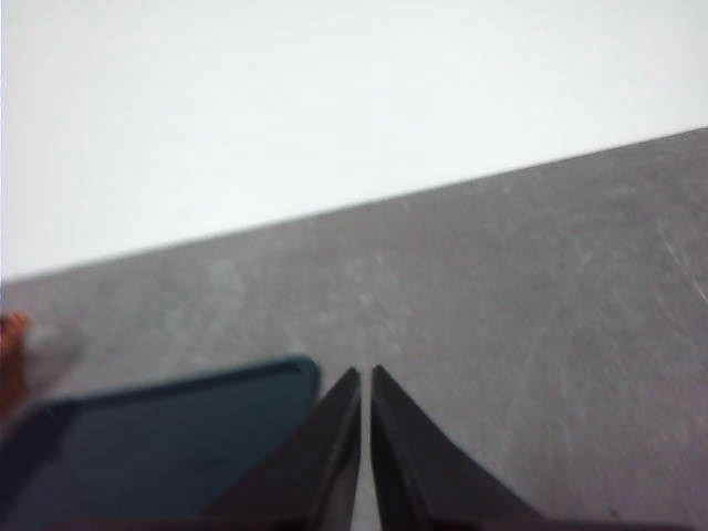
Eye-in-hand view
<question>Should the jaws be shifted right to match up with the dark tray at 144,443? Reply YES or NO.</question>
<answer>NO</answer>
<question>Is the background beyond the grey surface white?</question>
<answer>Yes, it's plain white.</answer>
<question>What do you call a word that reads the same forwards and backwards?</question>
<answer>A palindrome.</answer>
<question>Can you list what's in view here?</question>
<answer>I can see a mottled grey surface, a dark tray-like object, a blurry orange-brown thing at the left edge, dark gripper fingers and a white background.</answer>
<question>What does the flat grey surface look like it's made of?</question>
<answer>It looks like stone or concrete, though it could be a printed imitation.</answer>
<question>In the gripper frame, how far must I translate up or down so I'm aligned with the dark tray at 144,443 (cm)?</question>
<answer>Offset is 18.9 cm down.</answer>
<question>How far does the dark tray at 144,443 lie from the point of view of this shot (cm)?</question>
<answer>Looks like 37.6 cm.</answer>
